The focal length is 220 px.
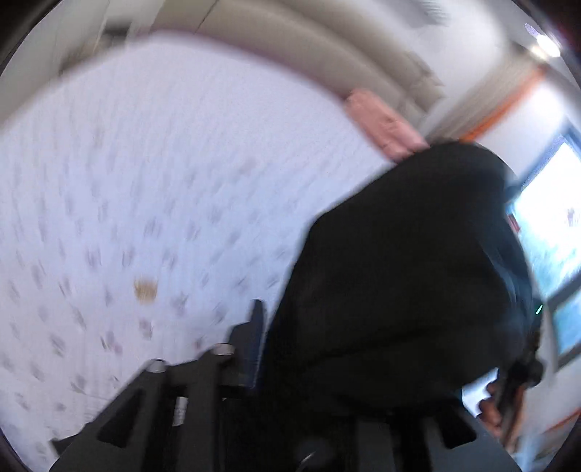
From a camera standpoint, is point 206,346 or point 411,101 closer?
point 206,346

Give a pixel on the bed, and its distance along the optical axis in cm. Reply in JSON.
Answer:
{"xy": [145, 181], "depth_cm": 20.9}

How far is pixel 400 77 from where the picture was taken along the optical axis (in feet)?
3.300

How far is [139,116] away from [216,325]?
0.336m

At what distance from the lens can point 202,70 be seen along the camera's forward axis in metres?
0.475

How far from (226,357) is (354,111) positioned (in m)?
1.237

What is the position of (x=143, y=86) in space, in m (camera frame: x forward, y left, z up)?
(0.302, 0.298, 0.332)

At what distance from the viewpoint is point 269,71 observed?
818mm

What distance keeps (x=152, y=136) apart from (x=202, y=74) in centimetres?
39.3

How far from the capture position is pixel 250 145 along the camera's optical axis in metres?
0.353

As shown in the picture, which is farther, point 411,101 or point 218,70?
point 411,101

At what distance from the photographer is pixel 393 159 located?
34.08 inches

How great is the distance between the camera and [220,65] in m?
0.575

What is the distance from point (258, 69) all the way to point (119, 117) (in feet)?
2.600

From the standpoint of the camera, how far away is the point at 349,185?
18.34 inches

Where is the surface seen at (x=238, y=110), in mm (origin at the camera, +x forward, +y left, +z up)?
(411, 104, 291)

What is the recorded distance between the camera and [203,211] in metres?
0.231

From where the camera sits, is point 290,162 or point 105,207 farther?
point 290,162
